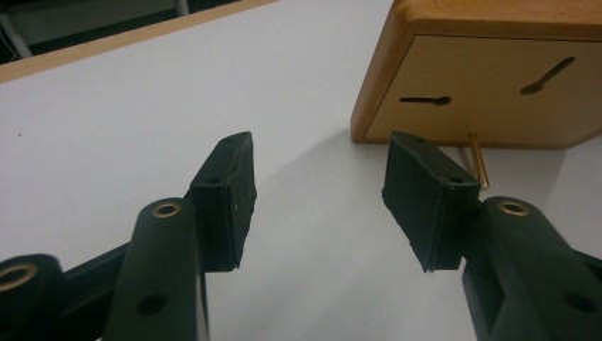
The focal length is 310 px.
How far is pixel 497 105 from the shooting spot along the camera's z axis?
190mm

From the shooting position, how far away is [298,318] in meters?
0.143

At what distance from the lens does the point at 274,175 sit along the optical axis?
0.690 ft

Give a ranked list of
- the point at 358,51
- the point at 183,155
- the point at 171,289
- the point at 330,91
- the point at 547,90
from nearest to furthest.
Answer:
the point at 171,289, the point at 547,90, the point at 183,155, the point at 330,91, the point at 358,51

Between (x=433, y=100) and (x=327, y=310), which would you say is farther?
(x=433, y=100)

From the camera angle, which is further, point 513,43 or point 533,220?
point 513,43

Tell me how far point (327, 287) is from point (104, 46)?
379mm

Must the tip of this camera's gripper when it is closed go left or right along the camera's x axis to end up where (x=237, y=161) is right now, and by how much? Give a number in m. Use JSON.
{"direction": "left", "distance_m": 0.023}

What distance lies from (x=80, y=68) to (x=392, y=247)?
341 millimetres

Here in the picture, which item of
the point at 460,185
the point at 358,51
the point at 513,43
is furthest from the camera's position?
the point at 358,51

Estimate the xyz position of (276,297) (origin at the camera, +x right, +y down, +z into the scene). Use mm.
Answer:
(-12, 62, 150)

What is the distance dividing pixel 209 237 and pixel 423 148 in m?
0.069

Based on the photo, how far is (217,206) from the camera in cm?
7.7

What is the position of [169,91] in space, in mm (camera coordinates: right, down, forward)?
(-121, -73, 283)

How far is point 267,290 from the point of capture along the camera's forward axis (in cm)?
15.2

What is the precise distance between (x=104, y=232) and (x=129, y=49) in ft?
0.846

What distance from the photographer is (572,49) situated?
5.71 inches

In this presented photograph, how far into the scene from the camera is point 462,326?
14.4 cm

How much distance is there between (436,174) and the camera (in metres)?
0.082

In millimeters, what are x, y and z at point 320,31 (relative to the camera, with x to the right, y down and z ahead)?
(24, -179, 397)

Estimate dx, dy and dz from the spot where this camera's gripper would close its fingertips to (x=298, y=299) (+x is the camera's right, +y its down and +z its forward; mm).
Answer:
(-6, 67, 43)

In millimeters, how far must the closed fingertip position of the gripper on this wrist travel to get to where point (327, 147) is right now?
128

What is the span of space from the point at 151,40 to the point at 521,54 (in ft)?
1.221

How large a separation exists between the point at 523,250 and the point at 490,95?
0.497 ft

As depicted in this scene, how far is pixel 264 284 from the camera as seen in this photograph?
155 millimetres

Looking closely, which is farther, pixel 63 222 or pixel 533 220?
pixel 63 222

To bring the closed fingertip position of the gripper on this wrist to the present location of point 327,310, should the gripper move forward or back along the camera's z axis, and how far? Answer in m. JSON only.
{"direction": "forward", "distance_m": 0.039}
